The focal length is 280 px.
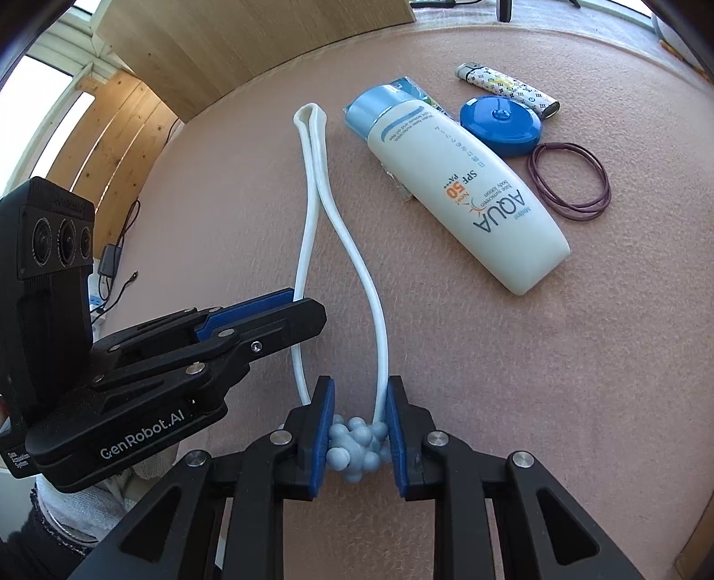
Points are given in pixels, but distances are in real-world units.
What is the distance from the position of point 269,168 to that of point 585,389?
0.274 m

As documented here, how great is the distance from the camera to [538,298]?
108mm

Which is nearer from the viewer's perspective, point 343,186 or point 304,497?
point 304,497

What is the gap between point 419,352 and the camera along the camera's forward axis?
12.7 cm

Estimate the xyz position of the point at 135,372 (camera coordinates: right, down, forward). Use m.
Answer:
(-0.080, 0.028, 0.075)

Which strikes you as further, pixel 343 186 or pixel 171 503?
pixel 343 186

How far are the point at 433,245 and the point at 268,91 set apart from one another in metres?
0.348

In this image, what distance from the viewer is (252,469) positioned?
0.059 metres

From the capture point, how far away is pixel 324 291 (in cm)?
16.2

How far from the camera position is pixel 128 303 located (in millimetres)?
336

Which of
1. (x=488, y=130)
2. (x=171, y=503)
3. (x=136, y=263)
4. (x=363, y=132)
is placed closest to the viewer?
(x=171, y=503)

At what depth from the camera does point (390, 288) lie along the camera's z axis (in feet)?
0.470

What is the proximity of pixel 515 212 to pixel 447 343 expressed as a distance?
0.066 meters

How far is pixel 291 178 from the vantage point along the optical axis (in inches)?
8.19

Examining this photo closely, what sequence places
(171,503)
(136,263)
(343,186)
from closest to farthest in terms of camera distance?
(171,503) → (343,186) → (136,263)

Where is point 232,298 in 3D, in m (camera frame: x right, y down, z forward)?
(-0.095, 0.005, 0.201)

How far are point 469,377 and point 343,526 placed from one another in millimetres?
107

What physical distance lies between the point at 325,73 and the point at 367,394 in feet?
1.071

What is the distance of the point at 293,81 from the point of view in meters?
0.282

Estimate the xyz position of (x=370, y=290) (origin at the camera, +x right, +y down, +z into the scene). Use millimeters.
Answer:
(7, 0, 133)

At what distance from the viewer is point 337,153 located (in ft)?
0.632

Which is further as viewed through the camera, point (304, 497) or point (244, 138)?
point (244, 138)

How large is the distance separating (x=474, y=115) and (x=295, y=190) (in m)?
0.136
